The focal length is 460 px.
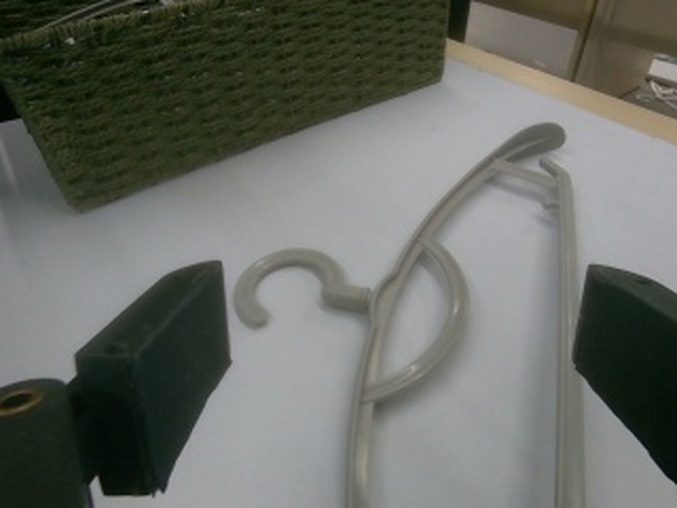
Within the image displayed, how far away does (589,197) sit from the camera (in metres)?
0.329

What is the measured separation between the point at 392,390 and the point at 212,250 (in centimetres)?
15.7

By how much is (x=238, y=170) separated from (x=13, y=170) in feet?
0.618

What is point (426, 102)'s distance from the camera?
455 mm

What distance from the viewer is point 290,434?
211 millimetres

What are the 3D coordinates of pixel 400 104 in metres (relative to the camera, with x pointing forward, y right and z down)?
(0.452, 0.062, -0.147)

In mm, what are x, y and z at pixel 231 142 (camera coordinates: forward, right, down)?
(383, -88, -92)

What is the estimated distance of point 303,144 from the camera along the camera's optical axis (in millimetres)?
402

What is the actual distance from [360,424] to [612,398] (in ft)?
0.451

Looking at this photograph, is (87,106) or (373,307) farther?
(87,106)

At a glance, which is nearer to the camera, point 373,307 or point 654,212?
point 373,307

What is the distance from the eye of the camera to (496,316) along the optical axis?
0.254m

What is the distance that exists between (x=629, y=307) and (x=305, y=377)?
0.175m

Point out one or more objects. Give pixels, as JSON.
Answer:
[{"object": "grey hanger", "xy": [409, 318]}]

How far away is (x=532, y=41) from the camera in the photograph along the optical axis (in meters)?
2.031

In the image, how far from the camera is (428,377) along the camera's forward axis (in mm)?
228

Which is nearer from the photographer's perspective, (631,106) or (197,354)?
(197,354)

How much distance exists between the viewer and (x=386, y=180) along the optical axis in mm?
357
